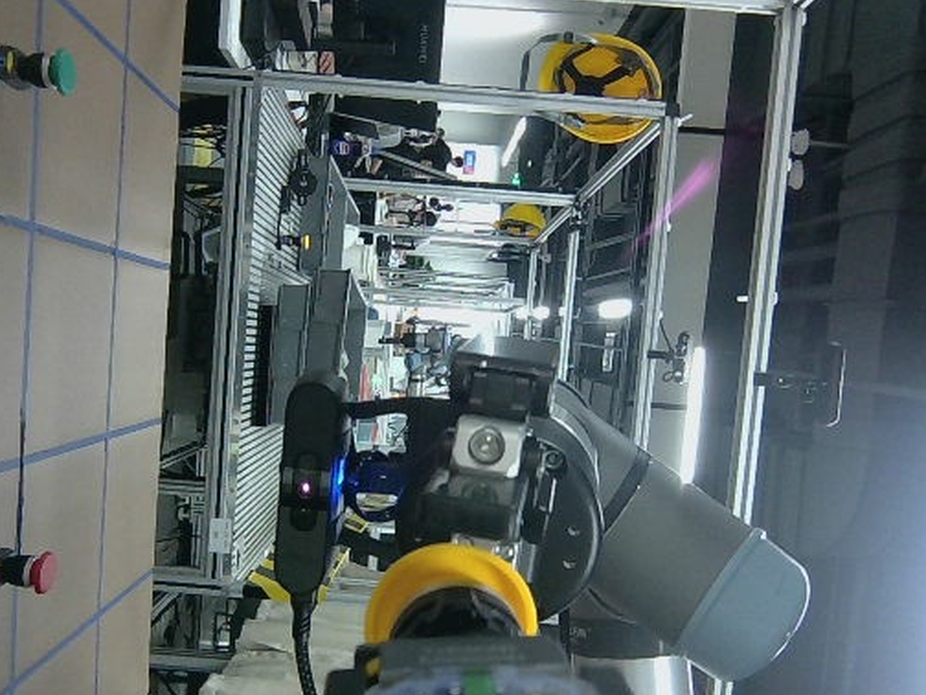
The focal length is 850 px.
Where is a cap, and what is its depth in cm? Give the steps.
Position in the image: (63, 72)
Opposite edges: (62, 48), (62, 94)
Size in pixels = 94 - 48 = 46 px
True size: about 3.8 cm
Depth = focal length * true size / size in pixels = 850 * 3.8 / 46 = 70.2 cm
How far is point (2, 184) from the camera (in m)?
0.792
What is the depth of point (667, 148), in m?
1.868
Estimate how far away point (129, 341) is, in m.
1.169
